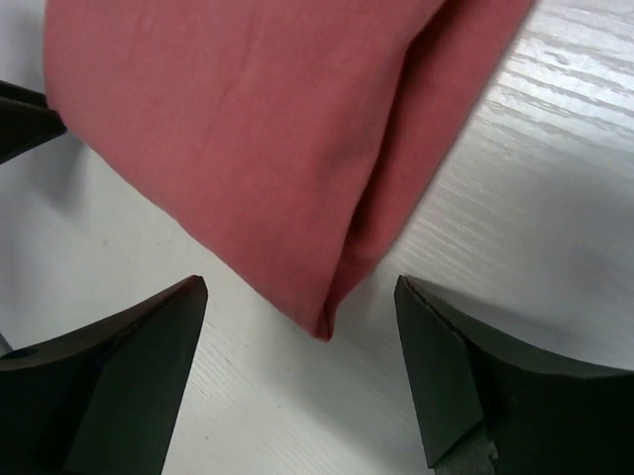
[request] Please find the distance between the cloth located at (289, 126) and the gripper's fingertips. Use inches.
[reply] 2.4
